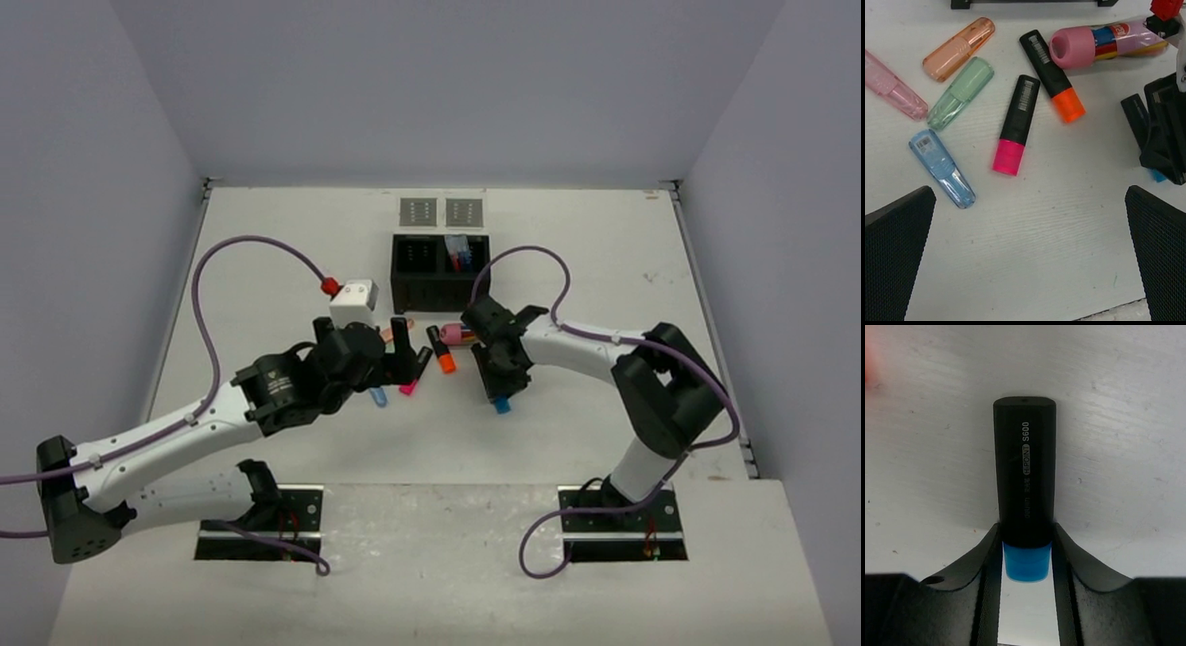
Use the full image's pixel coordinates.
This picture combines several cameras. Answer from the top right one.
- The orange highlighter at 1052,75: how long, in millimetres?
- 105 mm
- What's the grasp width for the orange highlighter at 1052,75, in millimetres?
- 26 mm
